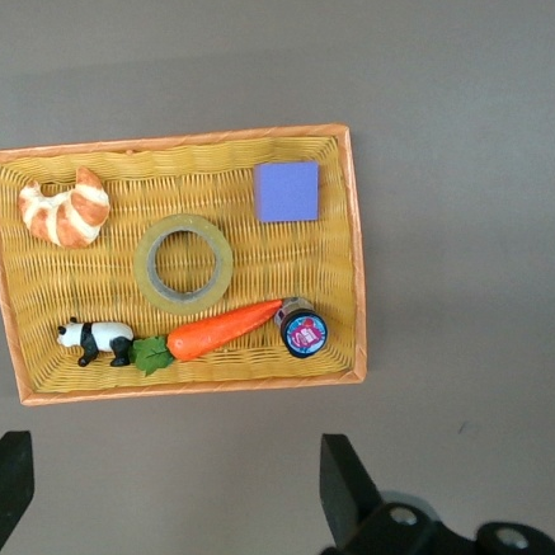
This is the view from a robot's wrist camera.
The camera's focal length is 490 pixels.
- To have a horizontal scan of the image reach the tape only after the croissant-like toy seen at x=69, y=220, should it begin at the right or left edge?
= left
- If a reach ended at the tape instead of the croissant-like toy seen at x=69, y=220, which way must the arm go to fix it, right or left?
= left
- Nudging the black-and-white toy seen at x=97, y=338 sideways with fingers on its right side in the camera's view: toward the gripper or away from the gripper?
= away from the gripper
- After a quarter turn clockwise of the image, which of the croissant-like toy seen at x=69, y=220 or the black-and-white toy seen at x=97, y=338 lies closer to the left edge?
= the black-and-white toy
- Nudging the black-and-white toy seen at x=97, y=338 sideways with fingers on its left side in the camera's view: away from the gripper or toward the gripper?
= toward the gripper
